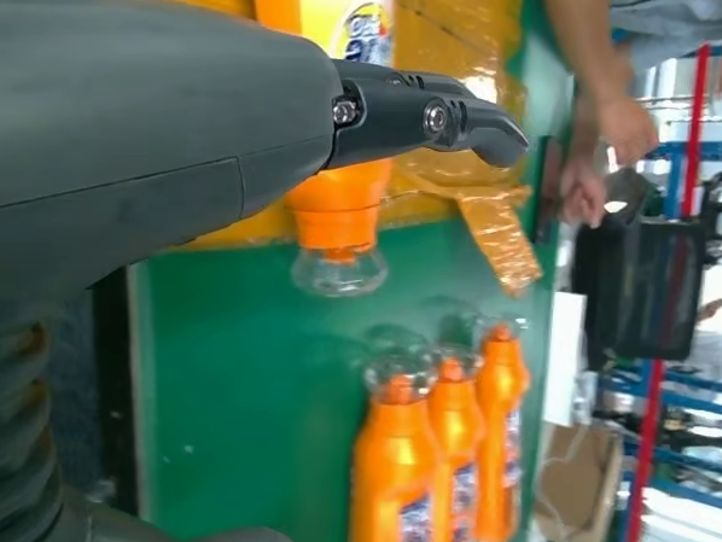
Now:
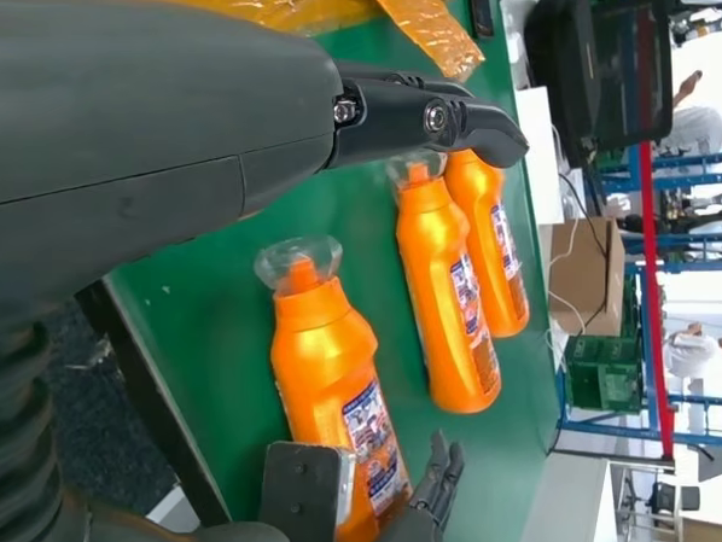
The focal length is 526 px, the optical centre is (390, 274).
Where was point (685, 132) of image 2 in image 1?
[700, 352]
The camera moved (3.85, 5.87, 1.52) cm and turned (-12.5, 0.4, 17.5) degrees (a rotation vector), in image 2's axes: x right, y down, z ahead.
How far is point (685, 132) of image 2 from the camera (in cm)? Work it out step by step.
Same point in image 1: (700, 352)
Lens distortion: small
Corrected for the turn = (700, 352) rotated by (12.5, -0.4, -17.5) degrees = (690, 141)
Disparity in y = 141 - 132 = 9 px, too small to triangulate
Depth by eye ≈ 272.9 cm
